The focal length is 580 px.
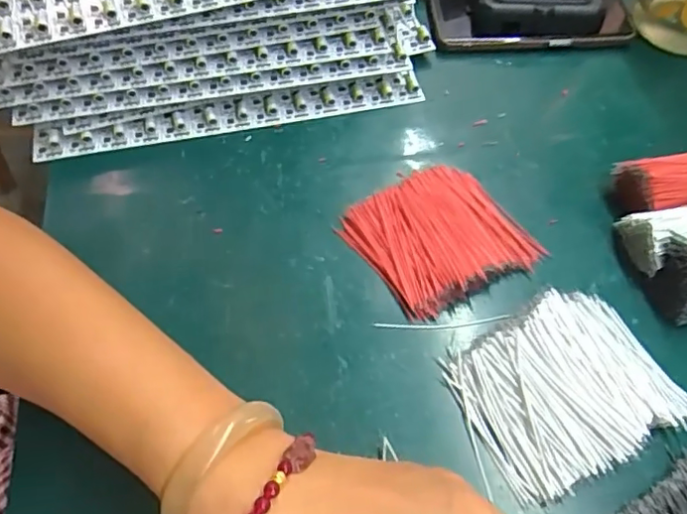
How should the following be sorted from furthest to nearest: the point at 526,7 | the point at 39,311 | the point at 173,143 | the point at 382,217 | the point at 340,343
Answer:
1. the point at 526,7
2. the point at 173,143
3. the point at 382,217
4. the point at 340,343
5. the point at 39,311

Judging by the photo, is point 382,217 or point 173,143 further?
point 173,143

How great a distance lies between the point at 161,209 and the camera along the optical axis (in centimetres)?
39.0

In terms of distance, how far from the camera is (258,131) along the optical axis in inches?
16.98

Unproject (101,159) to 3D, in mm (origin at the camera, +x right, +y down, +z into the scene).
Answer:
(-175, -71, 414)

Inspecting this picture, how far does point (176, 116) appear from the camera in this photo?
1.393 feet

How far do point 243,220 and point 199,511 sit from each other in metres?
0.21

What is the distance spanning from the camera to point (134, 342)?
0.26 metres

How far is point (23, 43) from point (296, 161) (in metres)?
0.20

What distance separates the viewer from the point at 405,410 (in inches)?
12.76

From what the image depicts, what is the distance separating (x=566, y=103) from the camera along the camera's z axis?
449mm

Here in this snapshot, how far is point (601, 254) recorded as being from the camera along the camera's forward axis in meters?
0.38

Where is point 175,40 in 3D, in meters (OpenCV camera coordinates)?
(-0.121, -0.156, 0.412)

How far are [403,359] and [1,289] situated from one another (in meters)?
0.21

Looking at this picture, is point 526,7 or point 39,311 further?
point 526,7

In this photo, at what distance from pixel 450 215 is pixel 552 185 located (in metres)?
0.09

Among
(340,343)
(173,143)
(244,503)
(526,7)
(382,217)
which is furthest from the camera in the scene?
(526,7)

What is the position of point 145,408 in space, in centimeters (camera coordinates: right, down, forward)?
(-7.9, 6.0, 22.8)

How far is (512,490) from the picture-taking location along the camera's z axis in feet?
0.98

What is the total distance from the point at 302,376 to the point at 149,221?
0.15 m

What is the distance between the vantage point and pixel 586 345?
1.064ft

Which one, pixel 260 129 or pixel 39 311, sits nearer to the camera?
pixel 39 311

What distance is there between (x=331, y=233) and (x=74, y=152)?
0.649ft
